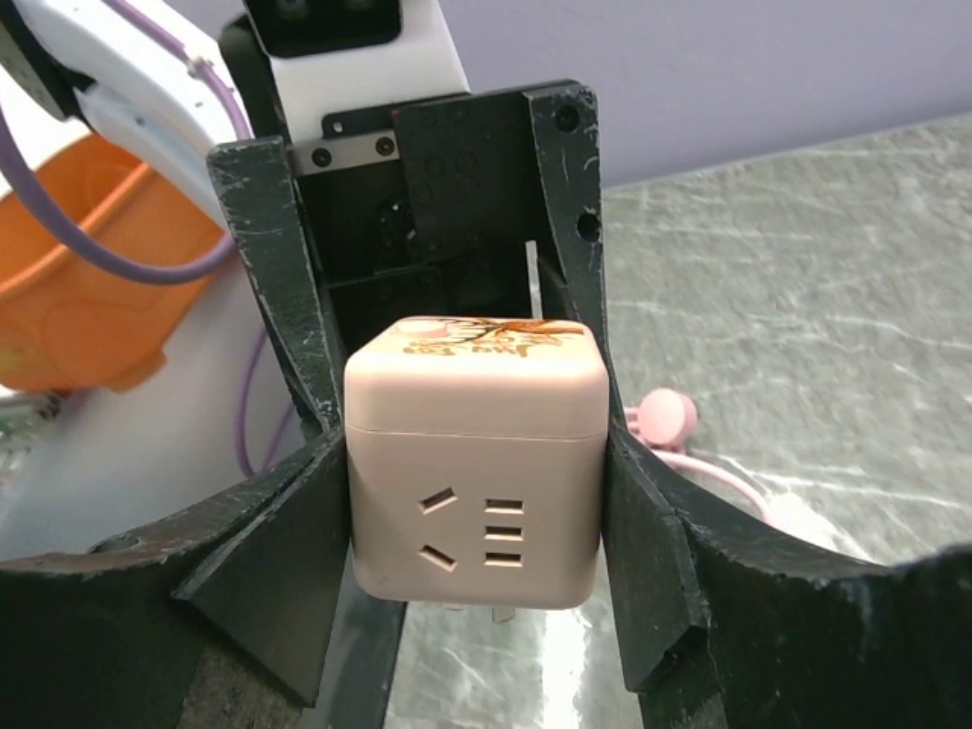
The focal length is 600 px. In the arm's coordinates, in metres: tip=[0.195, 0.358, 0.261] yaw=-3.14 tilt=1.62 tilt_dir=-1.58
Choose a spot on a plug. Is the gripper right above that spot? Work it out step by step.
Plug: at (477, 416)
Where the gripper would land: (475, 435)
Error right in the image ≈ 0.009 m
Error up in the image ≈ -0.013 m (measured parallel to the ground, though from here the point appears above the landing spot)
Image right, in the arm's axes = (cos(yaw), sin(yaw)) = (cos(-3.14), sin(-3.14)) = (-1.000, -0.002)
Image up, in the arm's axes = (-sin(yaw), cos(yaw)) = (0.002, -1.000)
Move = error right × image right + error up × image up = 0.009 × (-1.000, -0.002) + (-0.013) × (0.002, -1.000) = (-0.009, 0.013) m
Goal = tip + move = (0.195, 0.358) + (-0.009, 0.013) = (0.186, 0.371) m
Distance to move = √((-0.009)² + 0.013²) = 0.016 m
Lined up (within 0.02 m)? 0.016 < 0.02, so yes
